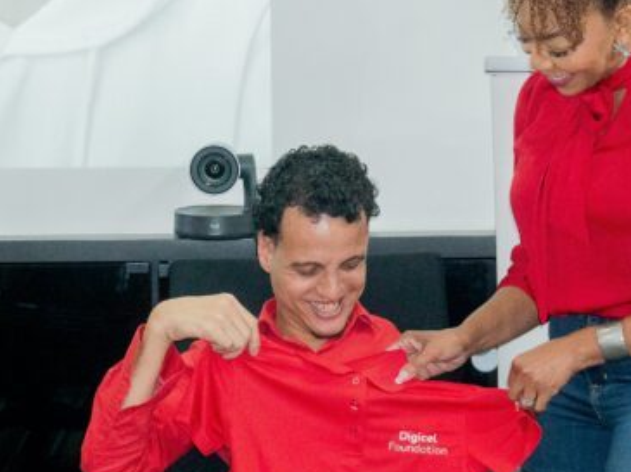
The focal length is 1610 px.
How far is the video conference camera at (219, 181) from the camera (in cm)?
340.8
